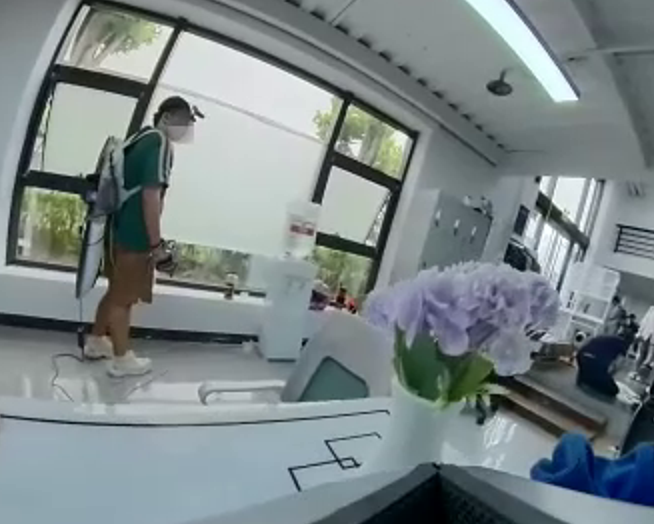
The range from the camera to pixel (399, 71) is 2.9 m.
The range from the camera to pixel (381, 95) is 3.0 m.
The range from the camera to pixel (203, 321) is 2.7 m.
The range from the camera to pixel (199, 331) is 2.7 m.
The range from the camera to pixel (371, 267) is 3.6 m.
